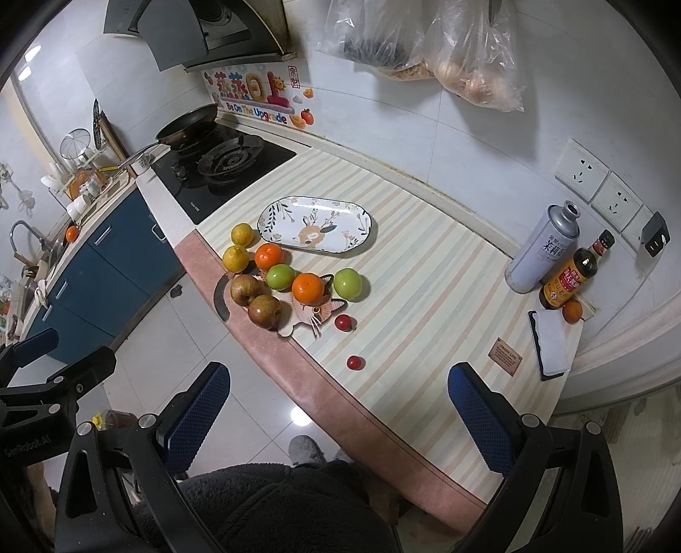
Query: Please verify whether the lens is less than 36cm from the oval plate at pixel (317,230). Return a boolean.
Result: False
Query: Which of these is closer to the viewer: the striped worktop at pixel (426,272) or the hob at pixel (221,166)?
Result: The striped worktop.
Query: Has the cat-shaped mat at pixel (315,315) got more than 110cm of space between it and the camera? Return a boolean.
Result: False
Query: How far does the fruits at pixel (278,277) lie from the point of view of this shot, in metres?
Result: 0.522m.
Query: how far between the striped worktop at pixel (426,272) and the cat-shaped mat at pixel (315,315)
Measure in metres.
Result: 0.252m.
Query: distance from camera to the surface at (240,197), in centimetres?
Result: 72.0cm.
